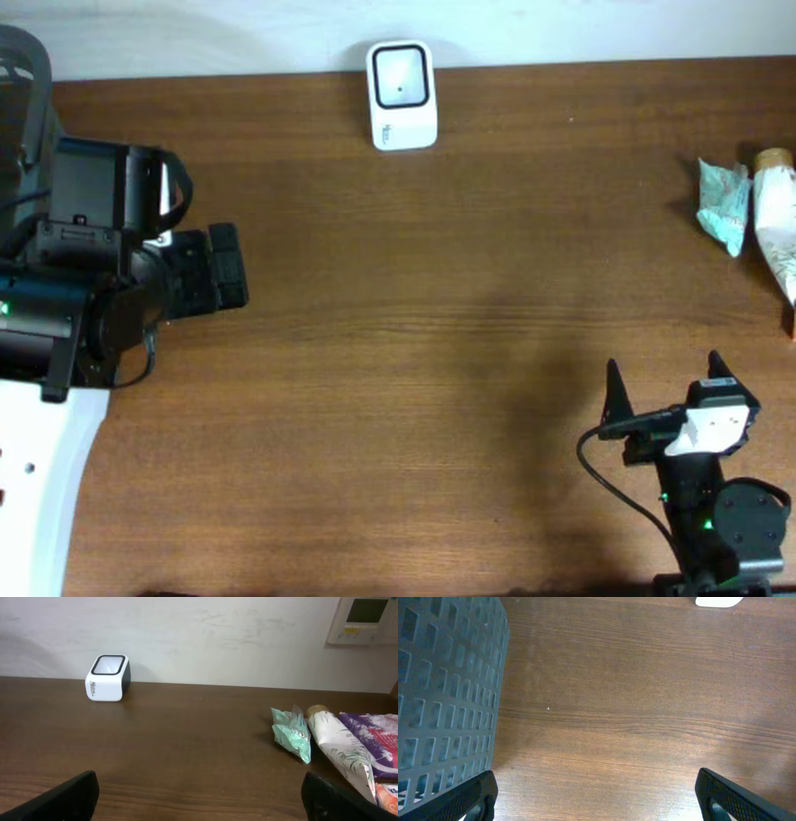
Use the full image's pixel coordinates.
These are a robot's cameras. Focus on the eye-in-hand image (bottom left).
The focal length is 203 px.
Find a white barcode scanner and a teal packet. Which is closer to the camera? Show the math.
White barcode scanner: pixel (107, 676), depth ≈ 49.5 cm
Teal packet: pixel (291, 733), depth ≈ 34.8 cm
Comparison: 34.8 < 49.5
Answer: teal packet
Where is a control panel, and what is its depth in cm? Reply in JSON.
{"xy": [367, 619], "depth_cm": 51.9}
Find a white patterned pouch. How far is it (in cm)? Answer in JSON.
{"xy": [339, 746], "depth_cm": 33.4}
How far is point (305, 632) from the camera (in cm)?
54.3
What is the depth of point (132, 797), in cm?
27.8
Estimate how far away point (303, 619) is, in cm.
52.9
